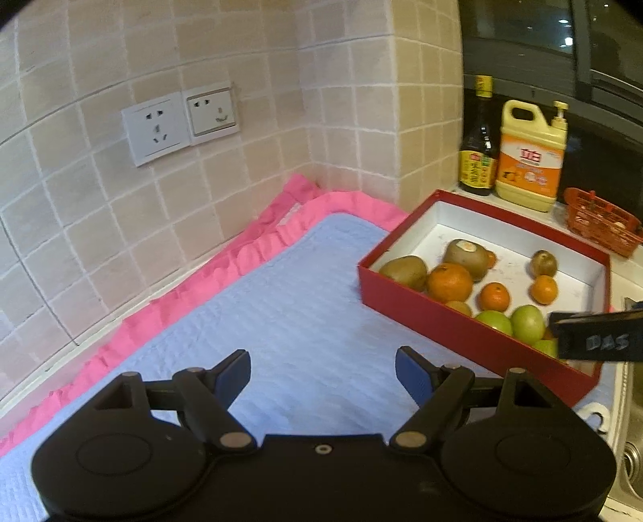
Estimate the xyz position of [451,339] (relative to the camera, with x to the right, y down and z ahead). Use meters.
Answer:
(0.142, 0.066, 0.304)

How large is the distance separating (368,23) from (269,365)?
1.589 ft

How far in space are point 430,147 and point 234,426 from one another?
0.542 meters

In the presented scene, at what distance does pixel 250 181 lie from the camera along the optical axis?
0.479 m

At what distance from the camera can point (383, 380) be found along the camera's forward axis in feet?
0.971

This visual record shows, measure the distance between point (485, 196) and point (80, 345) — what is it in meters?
0.832

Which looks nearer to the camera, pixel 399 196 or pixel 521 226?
pixel 521 226

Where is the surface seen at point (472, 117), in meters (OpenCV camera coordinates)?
(0.326, -0.353, 0.525)

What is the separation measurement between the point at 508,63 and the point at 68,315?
3.021ft

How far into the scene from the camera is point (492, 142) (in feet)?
1.708

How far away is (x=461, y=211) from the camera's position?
0.442 meters

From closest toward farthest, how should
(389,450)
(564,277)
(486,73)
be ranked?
(389,450)
(564,277)
(486,73)

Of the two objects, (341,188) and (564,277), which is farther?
(341,188)

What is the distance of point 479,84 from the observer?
0.462 m

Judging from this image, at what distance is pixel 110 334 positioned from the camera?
36.2 centimetres

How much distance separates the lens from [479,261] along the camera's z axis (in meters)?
0.352

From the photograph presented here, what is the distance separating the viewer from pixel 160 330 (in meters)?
0.376

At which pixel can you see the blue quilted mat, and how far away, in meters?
(281, 321), 0.375 meters
